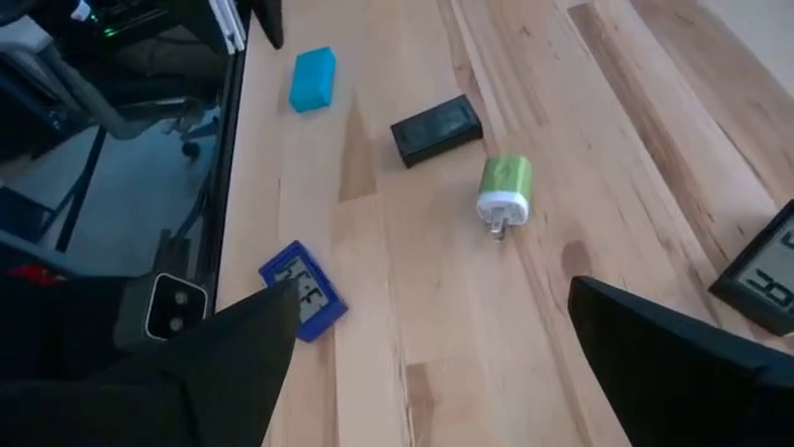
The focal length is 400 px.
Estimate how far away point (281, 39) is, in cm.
28.8
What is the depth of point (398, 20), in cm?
39.5
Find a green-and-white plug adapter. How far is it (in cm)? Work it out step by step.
Position in the image: (503, 200)
Opposite edges: (502, 237), (505, 157)
Apparent span = sqrt((505 - 502)^2 + (237 - 157)^2) = 80 px
Physical span: about 5.0 cm
Distance from the camera = focal length * physical span / apparent span = 400 * 5.0 / 80 = 25.0 cm
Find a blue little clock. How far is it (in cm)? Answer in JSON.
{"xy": [293, 265], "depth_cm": 27.8}
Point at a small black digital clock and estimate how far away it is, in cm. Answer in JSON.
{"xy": [753, 286], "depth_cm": 19.4}
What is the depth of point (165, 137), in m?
1.877
